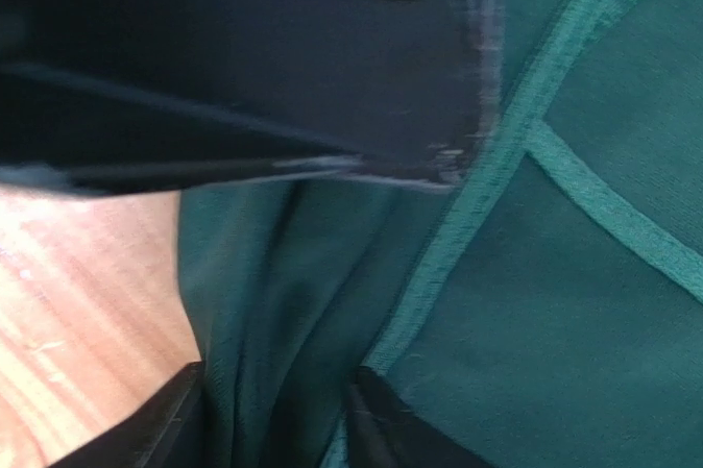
In this wrist-cam shot, is the green cloth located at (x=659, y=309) right of the fingers? Reply YES or NO.
YES.
Distance the end effector must still advance to come level with the green cloth? Answer in mm. Digits only.
20
